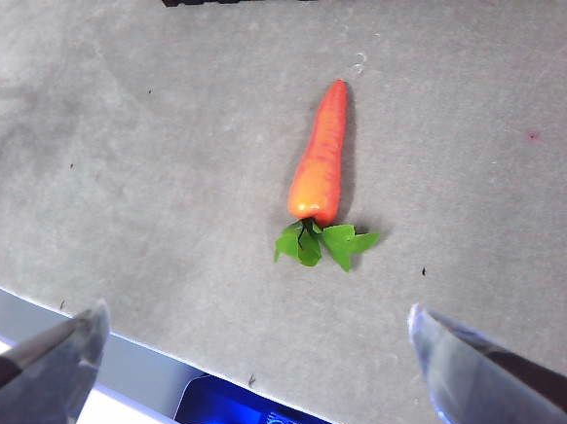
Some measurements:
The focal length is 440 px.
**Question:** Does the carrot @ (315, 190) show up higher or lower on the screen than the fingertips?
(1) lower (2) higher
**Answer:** (2) higher

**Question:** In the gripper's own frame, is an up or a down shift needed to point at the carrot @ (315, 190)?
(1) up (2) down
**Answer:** (2) down

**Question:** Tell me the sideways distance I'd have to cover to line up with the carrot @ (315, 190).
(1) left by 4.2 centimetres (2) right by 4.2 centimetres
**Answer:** (2) right by 4.2 centimetres

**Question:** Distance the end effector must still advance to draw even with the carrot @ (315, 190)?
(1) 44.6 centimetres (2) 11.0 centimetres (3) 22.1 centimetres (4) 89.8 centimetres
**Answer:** (3) 22.1 centimetres

